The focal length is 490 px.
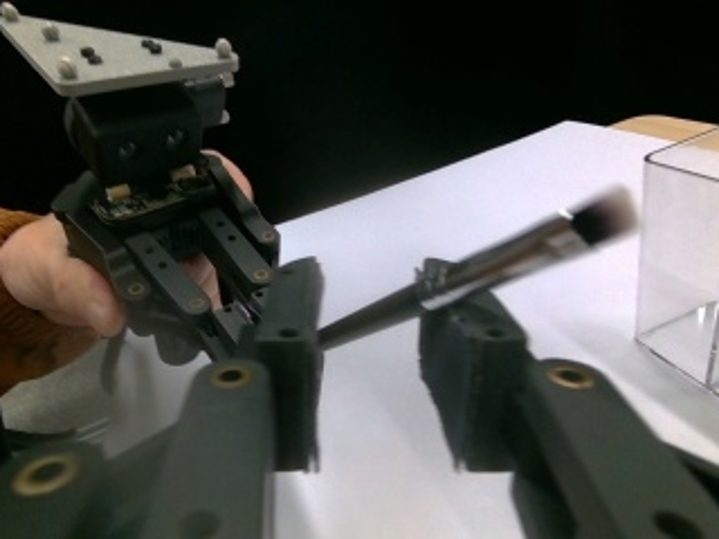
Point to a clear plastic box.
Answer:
(717, 257)

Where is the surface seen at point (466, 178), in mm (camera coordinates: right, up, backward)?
(103, 89, -484)

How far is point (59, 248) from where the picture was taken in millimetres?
205

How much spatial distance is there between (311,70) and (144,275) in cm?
65.3

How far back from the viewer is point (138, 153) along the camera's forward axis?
18.0cm

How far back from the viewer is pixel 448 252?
1.232 feet

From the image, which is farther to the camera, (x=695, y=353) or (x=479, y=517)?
(x=695, y=353)

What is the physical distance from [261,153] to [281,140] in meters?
0.04

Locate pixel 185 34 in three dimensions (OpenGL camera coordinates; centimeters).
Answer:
(-25.0, 33.7, -68.2)

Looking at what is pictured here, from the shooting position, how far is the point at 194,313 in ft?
0.53

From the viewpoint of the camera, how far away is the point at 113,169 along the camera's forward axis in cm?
17.8

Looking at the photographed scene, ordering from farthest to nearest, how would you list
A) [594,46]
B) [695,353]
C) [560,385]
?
[594,46] → [695,353] → [560,385]

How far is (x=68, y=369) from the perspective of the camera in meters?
1.57

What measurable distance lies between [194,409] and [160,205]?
14.4 centimetres

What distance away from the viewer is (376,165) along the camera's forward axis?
0.85 metres

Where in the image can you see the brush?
(506,252)

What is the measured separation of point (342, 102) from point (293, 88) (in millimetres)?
84

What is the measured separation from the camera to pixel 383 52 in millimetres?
776

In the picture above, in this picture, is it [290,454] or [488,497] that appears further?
[488,497]
